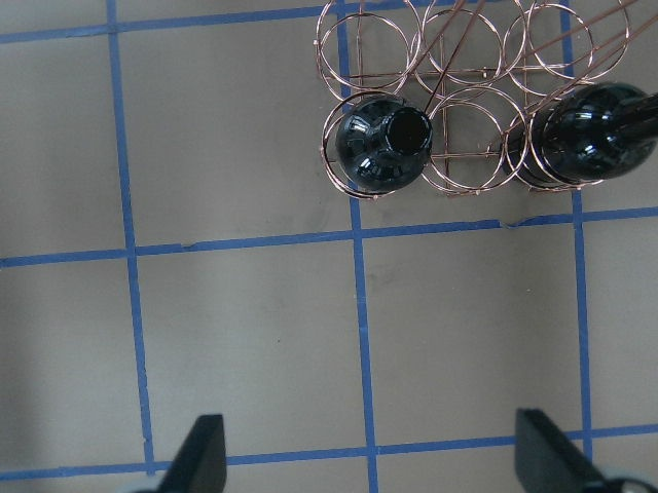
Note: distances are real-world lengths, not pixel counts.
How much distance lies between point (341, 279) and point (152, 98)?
0.921ft

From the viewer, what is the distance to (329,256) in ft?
1.697

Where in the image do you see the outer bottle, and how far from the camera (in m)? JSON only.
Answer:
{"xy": [591, 138], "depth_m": 0.343}

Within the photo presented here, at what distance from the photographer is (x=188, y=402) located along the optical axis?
52.6 centimetres

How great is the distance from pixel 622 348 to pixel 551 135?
11.19 inches

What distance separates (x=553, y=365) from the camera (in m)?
0.523

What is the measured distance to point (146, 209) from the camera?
20.31 inches

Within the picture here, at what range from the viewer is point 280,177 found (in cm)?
51.3

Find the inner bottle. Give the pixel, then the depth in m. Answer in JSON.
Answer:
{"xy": [381, 138], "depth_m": 0.267}

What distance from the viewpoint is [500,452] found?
527mm

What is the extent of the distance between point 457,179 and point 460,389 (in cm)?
23.0

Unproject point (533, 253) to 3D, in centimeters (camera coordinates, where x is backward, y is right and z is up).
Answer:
(-51.6, 21.8, -0.7)

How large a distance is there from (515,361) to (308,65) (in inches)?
15.35

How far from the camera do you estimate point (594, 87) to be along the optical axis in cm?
35.4

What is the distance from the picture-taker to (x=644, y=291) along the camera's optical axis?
1.700 feet

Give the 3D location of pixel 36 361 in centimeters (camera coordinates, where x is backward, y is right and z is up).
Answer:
(-52.5, -32.5, -12.6)
